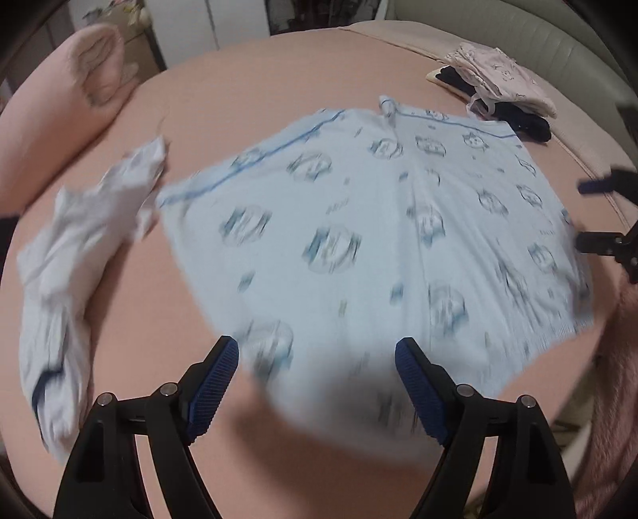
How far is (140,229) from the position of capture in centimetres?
23.0

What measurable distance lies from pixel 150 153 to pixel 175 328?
28.0 cm

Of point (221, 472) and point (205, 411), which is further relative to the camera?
point (221, 472)

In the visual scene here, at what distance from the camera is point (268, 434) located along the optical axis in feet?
0.470

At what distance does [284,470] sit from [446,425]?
0.130m

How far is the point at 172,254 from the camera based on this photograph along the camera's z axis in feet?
0.688

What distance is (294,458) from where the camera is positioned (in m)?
0.135

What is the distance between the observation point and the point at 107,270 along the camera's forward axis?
0.214m

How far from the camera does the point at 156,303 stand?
0.628ft

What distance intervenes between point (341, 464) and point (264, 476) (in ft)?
0.185

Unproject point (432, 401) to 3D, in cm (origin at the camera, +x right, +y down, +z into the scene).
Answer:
(4.4, 4.8, 7.5)

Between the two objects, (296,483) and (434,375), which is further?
(296,483)

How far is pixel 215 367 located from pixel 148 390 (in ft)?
0.455

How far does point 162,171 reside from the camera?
272 mm

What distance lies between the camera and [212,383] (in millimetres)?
83

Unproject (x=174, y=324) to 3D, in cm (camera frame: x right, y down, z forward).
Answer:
(-11.9, 4.4, 18.2)

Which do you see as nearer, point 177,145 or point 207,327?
point 207,327

